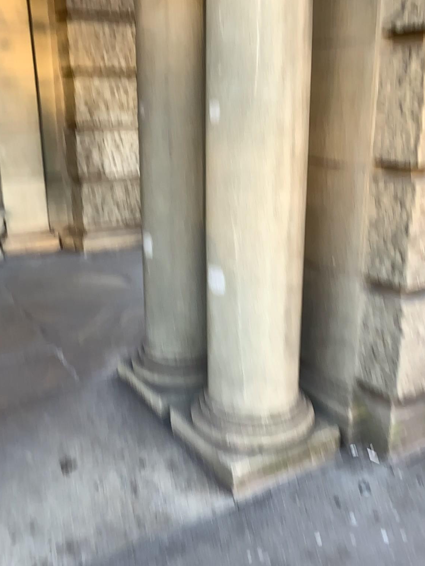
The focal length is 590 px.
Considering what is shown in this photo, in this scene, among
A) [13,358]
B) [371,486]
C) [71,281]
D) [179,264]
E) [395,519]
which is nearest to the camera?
[395,519]

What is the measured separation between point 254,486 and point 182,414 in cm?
50

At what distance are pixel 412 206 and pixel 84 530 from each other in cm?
180

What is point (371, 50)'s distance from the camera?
232 cm

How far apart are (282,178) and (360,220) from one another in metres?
0.49

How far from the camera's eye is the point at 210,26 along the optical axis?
215 centimetres

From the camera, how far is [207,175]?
238 centimetres

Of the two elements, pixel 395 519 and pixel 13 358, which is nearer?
pixel 395 519

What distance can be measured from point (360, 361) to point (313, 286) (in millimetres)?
430

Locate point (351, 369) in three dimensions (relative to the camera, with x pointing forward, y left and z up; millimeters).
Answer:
(2790, -656, -409)

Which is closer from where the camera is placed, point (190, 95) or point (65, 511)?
point (65, 511)

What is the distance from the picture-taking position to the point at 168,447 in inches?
107

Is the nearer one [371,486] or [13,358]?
[371,486]

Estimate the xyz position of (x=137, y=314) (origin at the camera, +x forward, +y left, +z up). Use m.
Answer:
(4.20, 0.53, -0.22)

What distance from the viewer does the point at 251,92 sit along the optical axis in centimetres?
214

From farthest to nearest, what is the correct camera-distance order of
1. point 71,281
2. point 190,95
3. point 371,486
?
point 71,281 → point 190,95 → point 371,486

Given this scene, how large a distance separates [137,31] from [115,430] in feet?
6.09

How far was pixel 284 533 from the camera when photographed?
2.21 meters

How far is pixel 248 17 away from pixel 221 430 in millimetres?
1666

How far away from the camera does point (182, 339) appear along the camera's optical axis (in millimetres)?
3117

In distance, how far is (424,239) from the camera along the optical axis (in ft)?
8.13

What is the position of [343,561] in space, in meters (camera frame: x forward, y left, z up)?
(2.08, -0.45, -0.96)

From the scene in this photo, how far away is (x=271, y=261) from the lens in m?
2.36
